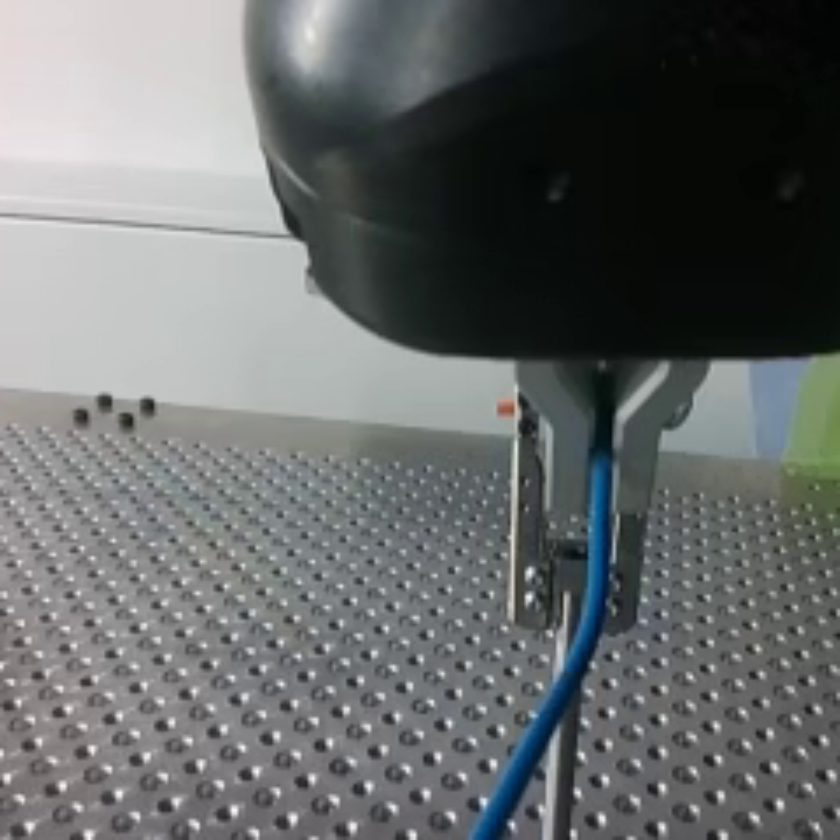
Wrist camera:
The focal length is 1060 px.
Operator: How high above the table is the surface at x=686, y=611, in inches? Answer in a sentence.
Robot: Its height is 0.0 inches.
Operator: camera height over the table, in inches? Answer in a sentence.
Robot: The camera is at 9.6 inches.
